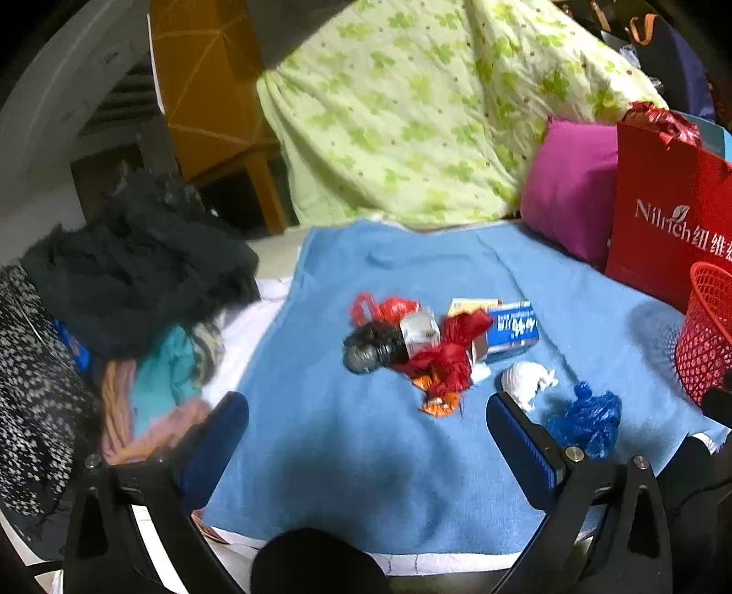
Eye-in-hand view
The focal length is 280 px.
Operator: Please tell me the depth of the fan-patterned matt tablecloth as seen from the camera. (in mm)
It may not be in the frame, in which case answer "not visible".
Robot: not visible
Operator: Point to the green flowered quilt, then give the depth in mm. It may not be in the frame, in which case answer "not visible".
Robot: (411, 109), 849 millimeters
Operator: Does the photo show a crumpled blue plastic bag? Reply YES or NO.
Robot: YES
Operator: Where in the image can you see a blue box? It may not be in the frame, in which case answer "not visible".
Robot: (512, 331)
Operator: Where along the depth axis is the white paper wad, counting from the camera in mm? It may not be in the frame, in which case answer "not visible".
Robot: 282
